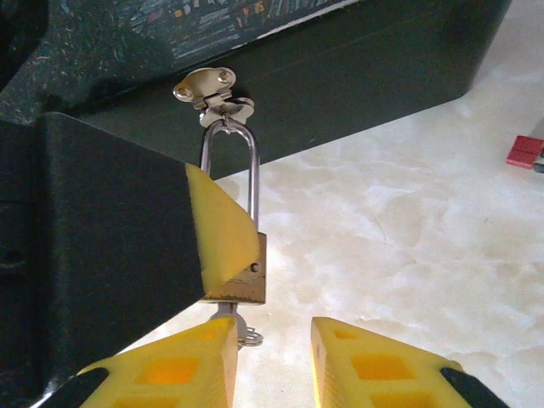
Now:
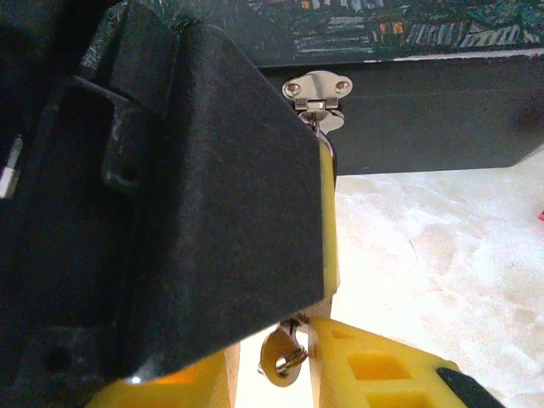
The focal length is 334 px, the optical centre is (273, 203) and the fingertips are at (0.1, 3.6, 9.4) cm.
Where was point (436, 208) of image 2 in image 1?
[397, 180]
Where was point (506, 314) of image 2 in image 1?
[488, 273]
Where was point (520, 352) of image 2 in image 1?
[509, 309]
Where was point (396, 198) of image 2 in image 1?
[354, 180]
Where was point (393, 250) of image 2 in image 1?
[360, 232]
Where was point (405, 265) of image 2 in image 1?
[374, 245]
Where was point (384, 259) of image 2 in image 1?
[351, 244]
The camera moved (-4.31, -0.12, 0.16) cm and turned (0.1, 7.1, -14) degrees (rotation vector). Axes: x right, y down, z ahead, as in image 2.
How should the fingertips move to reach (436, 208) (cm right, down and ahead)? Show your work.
Same point in image 1: (397, 180)
Lens distortion: small
With the camera's turn undone = (397, 180) rotated by (-0.1, -7.1, 14) degrees = (354, 206)
Disparity in x = 354 - 436 = -82 px
Pixels from centre = 354 - 273 = 81 px
Depth = (focal length × move right - pixels from centre × move ahead) / disparity = (334 × (-4.31) - 81 × 0.16) / (-82) = (-1439.54 - 12.96) / (-82) = -1452.5 / (-82) = 17.7 cm
Right of the camera = (x - centre x) × depth / focal length = (436 - 273) × 17.7 / 334 = 8.6 cm
Down from the camera = (y - centre y) × depth / focal length = (208 - 203) × 17.7 / 334 = 0.3 cm
Offset = (right, down, depth) - fingertips = (8.6, 0.3, 17.7) - (0.1, 3.6, 9.4) = (8.5, -3.3, 8.3) cm
Between the fingers? no
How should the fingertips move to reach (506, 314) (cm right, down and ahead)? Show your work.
Same point in image 1: (488, 273)
Lens distortion: small
With the camera's turn undone = (488, 273) rotated by (-0.1, -7.1, 14) degrees = (413, 311)
Disparity in x = 413 - 506 = -93 px
Pixels from centre = 413 - 273 = 140 px
Depth = (focal length × move right - pixels from centre × move ahead) / disparity = (334 × (-4.31) - 140 × 0.16) / (-93) = (-1439.54 - 22.4) / (-93) = -1461.94 / (-93) = 15.7 cm
Right of the camera ≈ 11.1 cm
Down from the camera ≈ 5.3 cm
Offset = (right, down, depth) - fingertips = (11.1, 5.3, 15.7) - (0.1, 3.6, 9.4) = (11.0, 1.7, 6.3) cm
Between the fingers? no
